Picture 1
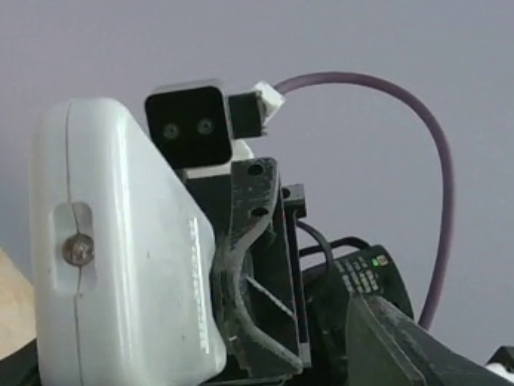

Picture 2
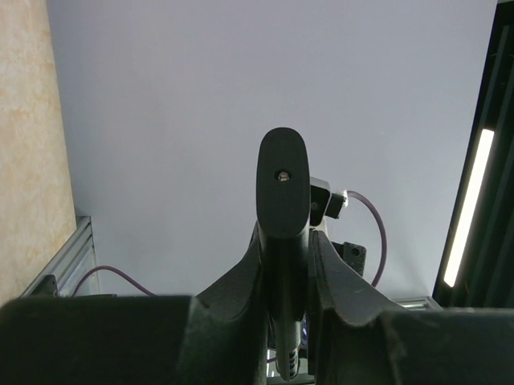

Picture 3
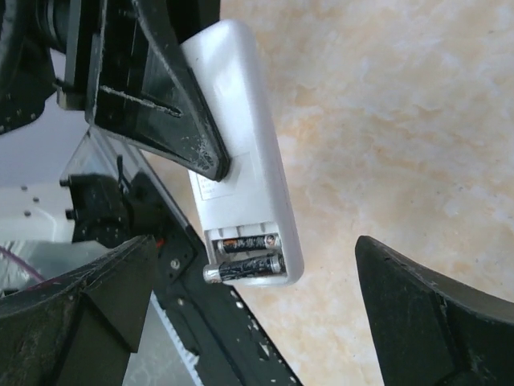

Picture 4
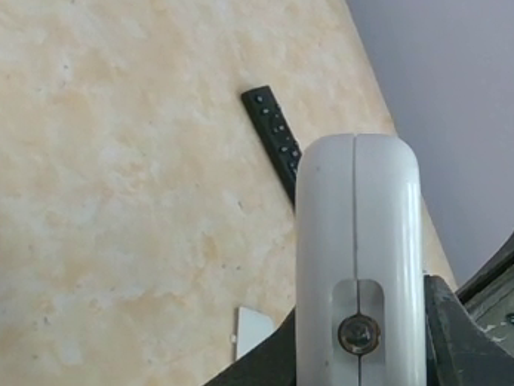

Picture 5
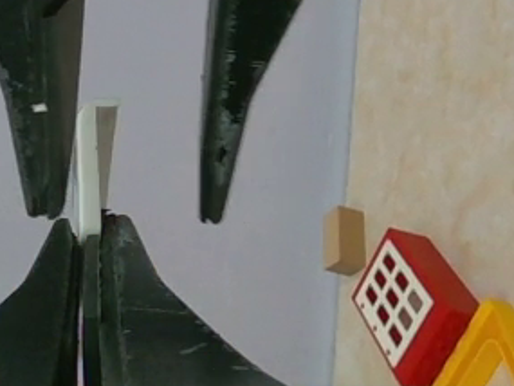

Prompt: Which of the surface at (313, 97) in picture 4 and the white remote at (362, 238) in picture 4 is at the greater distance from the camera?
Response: surface at (313, 97) in picture 4

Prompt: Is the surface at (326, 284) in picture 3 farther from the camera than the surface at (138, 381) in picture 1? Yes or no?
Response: yes

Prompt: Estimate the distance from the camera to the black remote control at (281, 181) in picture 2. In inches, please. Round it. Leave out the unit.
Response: 4

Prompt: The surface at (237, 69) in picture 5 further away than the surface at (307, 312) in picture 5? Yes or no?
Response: no

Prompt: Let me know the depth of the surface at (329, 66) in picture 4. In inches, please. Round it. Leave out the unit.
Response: 29

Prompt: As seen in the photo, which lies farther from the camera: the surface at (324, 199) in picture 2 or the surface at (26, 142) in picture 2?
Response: surface at (26, 142) in picture 2

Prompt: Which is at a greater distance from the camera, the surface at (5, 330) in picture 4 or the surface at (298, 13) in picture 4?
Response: surface at (298, 13) in picture 4

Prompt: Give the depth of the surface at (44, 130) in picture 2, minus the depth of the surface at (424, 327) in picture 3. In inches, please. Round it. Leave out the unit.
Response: 21

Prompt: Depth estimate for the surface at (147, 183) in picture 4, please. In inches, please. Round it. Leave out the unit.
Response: 17

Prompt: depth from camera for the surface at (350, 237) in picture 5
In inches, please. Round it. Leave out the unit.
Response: 26

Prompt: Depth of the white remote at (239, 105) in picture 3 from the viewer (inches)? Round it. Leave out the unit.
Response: 6

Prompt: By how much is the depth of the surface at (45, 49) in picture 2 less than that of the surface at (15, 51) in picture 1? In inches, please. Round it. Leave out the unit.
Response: 7

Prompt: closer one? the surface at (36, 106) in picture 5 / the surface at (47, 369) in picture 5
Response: surface at (47, 369) in picture 5

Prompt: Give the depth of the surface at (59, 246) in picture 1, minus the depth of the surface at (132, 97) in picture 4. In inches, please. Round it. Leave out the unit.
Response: -14

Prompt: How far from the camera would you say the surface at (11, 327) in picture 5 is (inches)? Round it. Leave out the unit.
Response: 4

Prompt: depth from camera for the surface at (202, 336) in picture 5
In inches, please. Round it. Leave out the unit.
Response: 4

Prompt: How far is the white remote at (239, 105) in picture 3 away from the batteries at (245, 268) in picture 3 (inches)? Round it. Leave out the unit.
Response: 3

